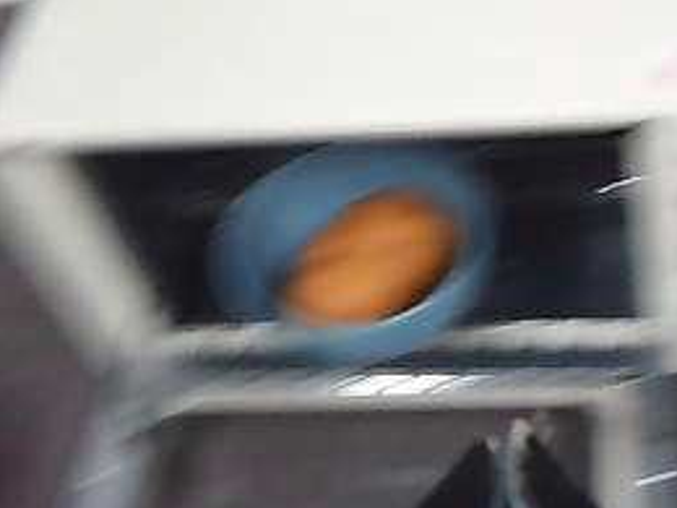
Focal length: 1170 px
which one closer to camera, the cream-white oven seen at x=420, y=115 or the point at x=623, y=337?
cream-white oven seen at x=420, y=115
